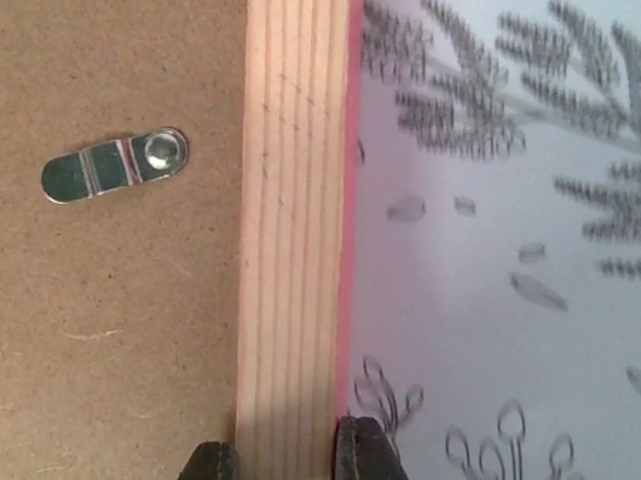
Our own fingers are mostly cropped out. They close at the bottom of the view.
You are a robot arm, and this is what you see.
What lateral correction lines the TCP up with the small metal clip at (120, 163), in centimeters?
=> I'd say 2.4 centimeters to the left.
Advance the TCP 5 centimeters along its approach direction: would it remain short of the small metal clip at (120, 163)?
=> Nope.
